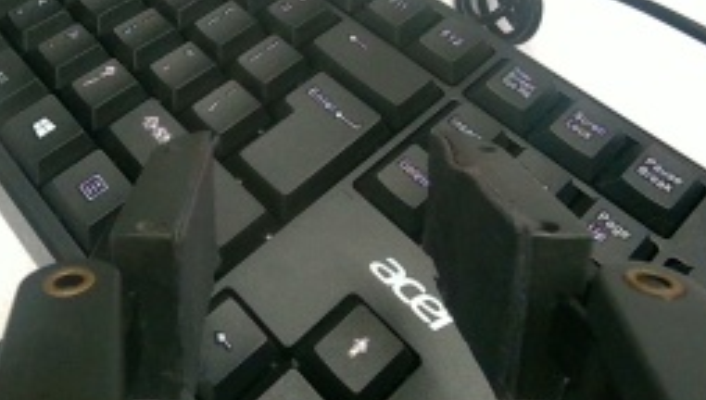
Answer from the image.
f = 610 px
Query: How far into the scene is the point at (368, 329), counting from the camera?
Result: 12.5cm
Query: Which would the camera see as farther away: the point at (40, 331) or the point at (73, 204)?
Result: The point at (73, 204)
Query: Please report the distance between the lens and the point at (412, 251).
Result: 13.7cm
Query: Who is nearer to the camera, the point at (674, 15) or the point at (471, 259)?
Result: The point at (471, 259)
